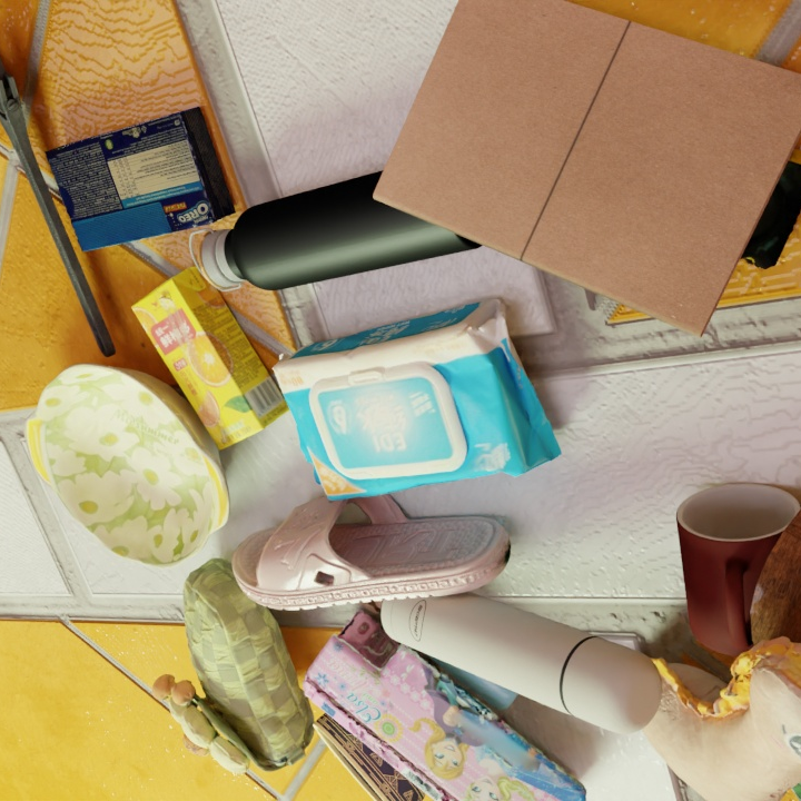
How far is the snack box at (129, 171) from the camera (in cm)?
76.9
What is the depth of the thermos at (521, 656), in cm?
68.7
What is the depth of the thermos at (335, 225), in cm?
68.9
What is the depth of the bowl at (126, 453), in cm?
87.1
